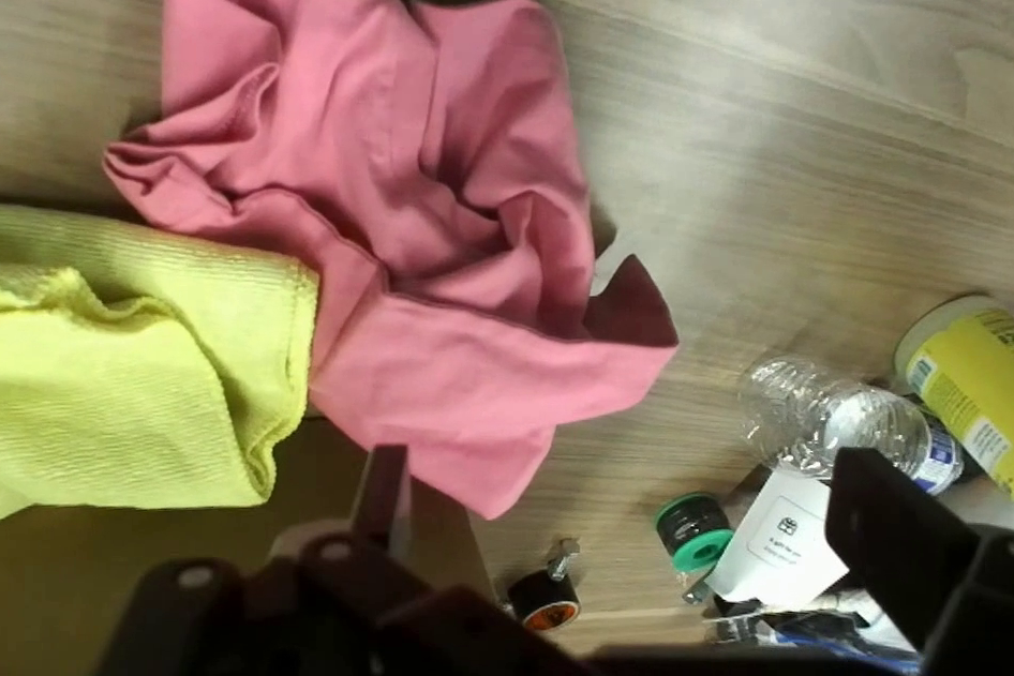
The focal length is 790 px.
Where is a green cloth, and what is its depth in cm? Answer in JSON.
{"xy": [48, 358], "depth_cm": 27.8}
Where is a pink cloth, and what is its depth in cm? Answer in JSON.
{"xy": [358, 147], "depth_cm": 25.7}
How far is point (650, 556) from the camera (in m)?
0.594
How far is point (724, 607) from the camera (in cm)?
62.2
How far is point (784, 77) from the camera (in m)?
0.319
